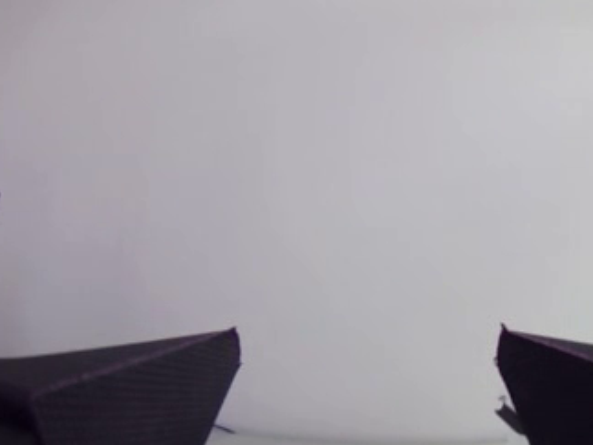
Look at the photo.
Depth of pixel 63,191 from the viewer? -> 39.6 in or so.
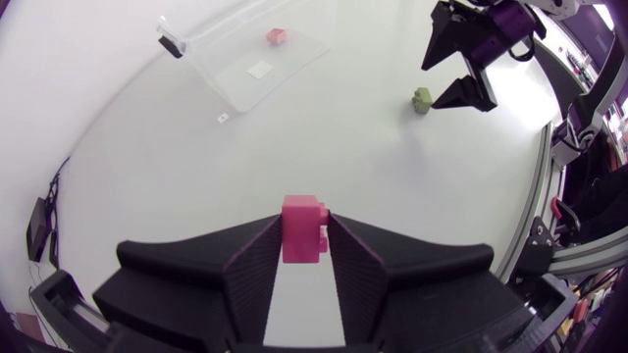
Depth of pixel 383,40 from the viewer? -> 16.3 in or so.
